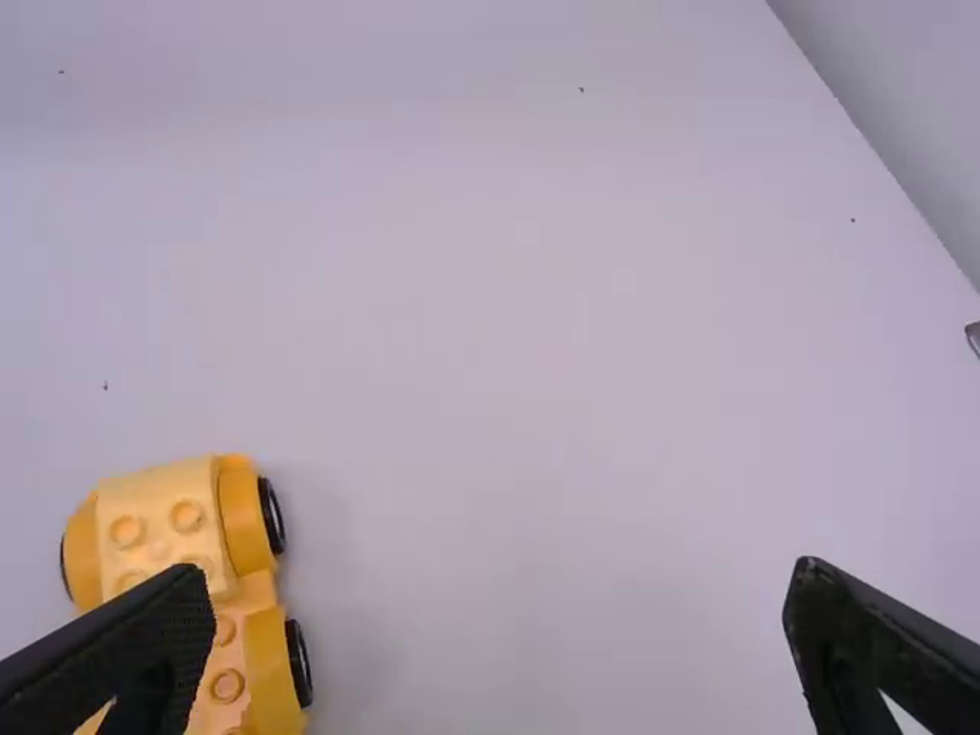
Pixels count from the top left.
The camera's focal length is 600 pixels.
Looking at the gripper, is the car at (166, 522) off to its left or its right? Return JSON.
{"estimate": "left"}
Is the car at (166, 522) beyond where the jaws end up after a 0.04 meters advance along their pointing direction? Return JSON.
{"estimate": true}
